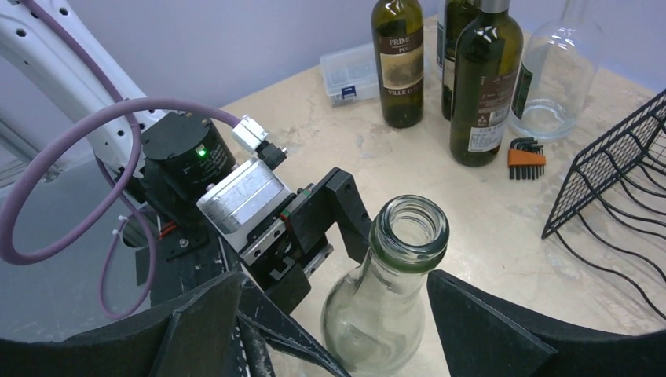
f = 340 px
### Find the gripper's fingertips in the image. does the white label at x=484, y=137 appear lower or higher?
Higher.

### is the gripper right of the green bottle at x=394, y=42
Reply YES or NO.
NO.

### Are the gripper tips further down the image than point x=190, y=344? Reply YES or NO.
NO.

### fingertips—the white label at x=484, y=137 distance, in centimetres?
40 cm.

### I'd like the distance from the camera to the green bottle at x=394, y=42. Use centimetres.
48 cm.

